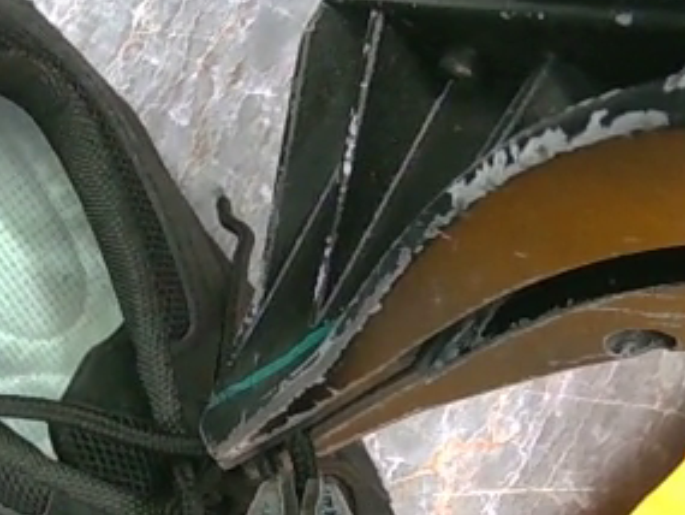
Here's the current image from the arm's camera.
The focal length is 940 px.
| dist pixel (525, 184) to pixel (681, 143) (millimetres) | 21 |
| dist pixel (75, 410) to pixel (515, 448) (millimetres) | 226 |
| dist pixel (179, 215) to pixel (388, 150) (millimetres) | 73 |
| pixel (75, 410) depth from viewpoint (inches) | 7.1 |
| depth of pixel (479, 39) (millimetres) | 122 |
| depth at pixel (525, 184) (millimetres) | 98 |
